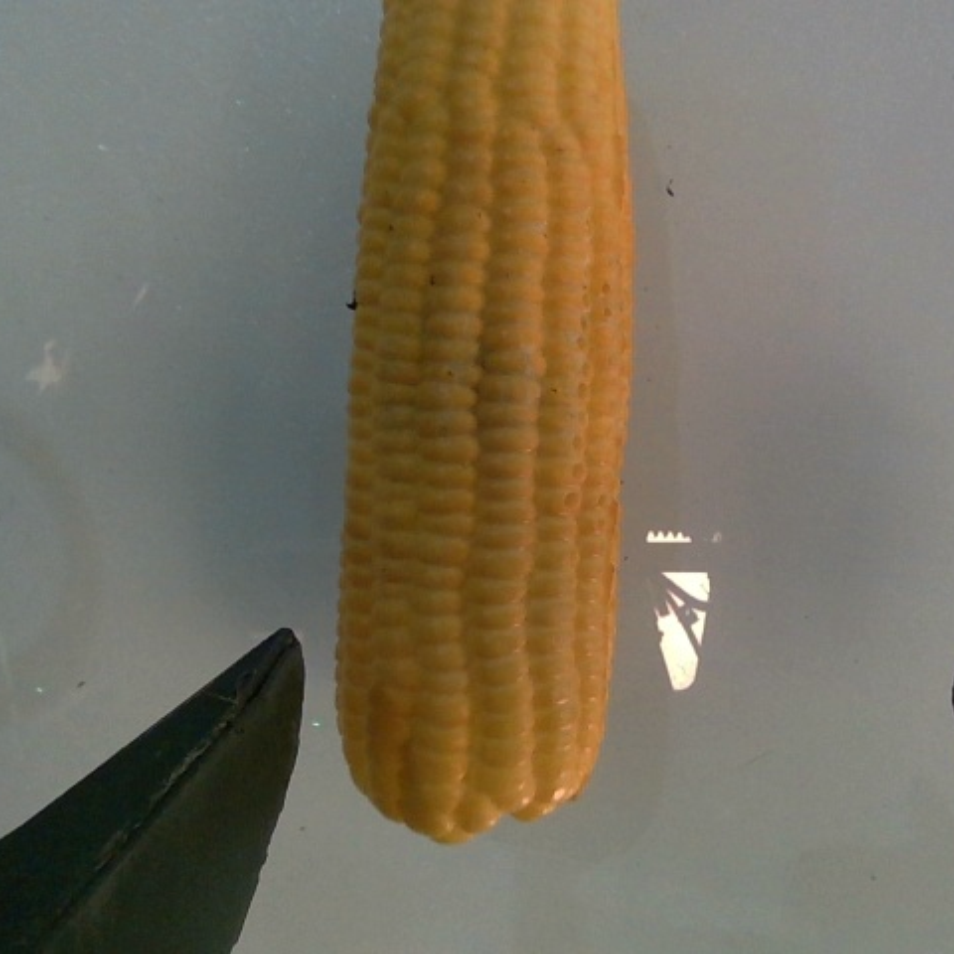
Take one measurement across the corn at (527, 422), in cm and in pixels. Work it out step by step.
True size ≈ 4.3 cm
Endpoints: (350, 413), (626, 427)
Size in pixels = √((626 - 350)² + (427 - 413)²) = 276 px
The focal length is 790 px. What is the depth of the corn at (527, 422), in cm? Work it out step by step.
Distance from the camera = focal length · true size / size in pixels = 790 · 4.3 / 276 = 12.3 cm
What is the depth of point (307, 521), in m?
0.173
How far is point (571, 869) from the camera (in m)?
0.180
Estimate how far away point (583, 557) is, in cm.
12.3
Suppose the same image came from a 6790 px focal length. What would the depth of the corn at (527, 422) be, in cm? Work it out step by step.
Distance from the camera = focal length · true size / size in pixels = 6790 · 4.3 / 276 = 105.8 cm
